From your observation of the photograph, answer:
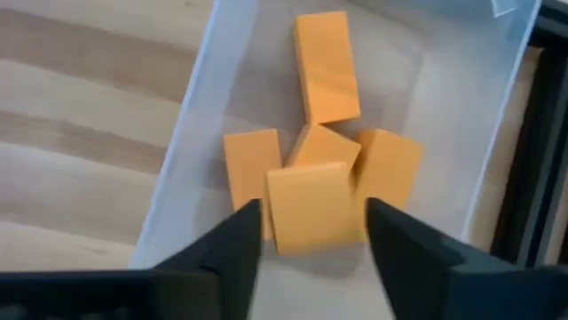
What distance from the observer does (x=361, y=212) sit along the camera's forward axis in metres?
0.155

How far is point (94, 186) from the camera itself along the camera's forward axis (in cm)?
16.6

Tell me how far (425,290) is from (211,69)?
155 millimetres

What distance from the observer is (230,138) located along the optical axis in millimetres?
159

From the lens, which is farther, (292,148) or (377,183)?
(292,148)

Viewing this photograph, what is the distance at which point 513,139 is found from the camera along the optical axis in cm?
19.7

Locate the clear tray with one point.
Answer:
(199, 107)

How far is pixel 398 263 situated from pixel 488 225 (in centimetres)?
16.2

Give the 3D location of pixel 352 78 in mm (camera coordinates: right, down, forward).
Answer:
(37, -47, 165)

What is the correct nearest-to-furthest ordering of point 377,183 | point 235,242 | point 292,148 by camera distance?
point 235,242
point 377,183
point 292,148

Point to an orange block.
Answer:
(311, 205)

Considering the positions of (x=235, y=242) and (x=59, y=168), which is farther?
(x=59, y=168)

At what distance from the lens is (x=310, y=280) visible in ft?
0.606

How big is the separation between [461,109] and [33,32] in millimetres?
262

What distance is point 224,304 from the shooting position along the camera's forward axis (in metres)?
0.064

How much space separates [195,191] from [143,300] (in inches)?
5.59

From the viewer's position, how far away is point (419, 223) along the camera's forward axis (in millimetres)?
82

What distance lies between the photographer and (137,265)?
171mm

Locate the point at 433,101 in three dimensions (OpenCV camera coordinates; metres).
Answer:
(0.095, -0.039, 0.189)
